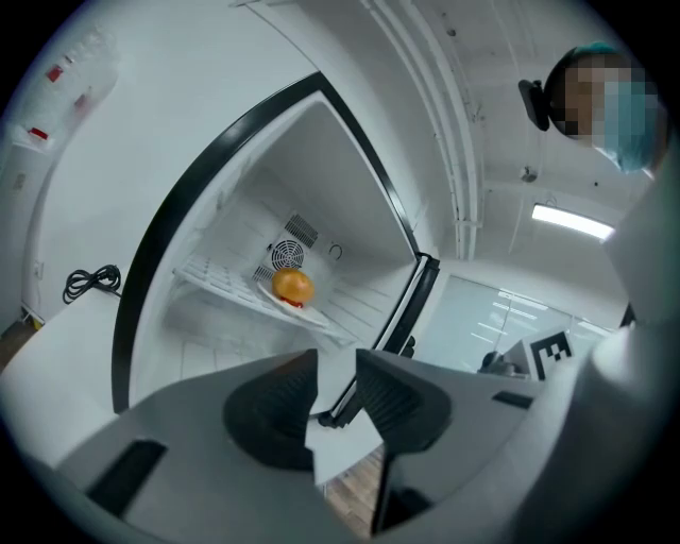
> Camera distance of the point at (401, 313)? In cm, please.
35.2 cm
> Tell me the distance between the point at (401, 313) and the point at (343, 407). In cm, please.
26.2 cm
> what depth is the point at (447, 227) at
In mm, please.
2378 mm
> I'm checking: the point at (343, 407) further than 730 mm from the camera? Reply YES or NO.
NO
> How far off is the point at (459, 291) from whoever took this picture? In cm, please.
250.6 cm
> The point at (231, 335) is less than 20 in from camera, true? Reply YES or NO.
YES
